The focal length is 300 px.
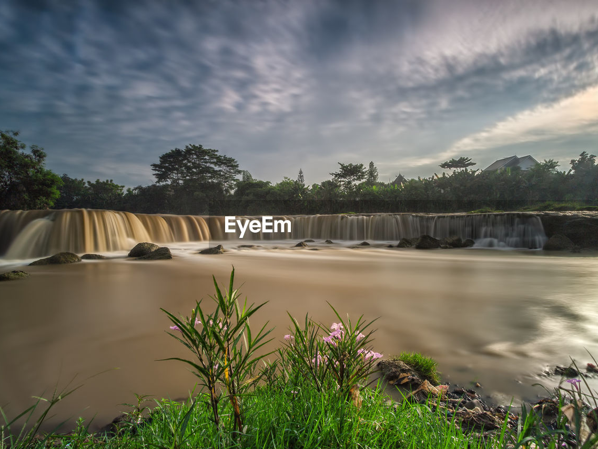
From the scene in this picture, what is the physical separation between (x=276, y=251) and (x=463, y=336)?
446 inches

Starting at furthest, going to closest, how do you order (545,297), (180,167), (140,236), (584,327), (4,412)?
1. (180,167)
2. (140,236)
3. (545,297)
4. (584,327)
5. (4,412)

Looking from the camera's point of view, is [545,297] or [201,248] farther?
[201,248]

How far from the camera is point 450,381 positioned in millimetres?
2192

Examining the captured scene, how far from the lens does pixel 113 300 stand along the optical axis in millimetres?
4821

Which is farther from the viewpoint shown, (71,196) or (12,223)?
(71,196)

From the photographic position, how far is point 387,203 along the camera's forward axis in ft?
110

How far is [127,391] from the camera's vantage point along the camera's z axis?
7.29 feet

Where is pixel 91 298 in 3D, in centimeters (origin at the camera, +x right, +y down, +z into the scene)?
(-337, 121, 495)

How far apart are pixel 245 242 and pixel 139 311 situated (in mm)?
17056

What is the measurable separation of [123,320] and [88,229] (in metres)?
11.7

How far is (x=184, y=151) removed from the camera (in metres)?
46.8

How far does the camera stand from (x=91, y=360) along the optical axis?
270 cm

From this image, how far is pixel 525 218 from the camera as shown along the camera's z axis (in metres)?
15.2

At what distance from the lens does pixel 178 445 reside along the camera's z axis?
3.22 feet

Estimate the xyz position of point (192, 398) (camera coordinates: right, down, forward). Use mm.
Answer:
(-732, 1195, 2064)

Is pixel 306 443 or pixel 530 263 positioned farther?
pixel 530 263

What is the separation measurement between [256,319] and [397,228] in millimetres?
17596

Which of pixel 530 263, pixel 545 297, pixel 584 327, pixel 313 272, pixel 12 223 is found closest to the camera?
pixel 584 327

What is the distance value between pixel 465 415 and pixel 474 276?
609cm

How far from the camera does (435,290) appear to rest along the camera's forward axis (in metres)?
5.28

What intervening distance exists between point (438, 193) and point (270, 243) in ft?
72.3

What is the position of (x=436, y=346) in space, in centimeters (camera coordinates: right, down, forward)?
(133, 117, 279)
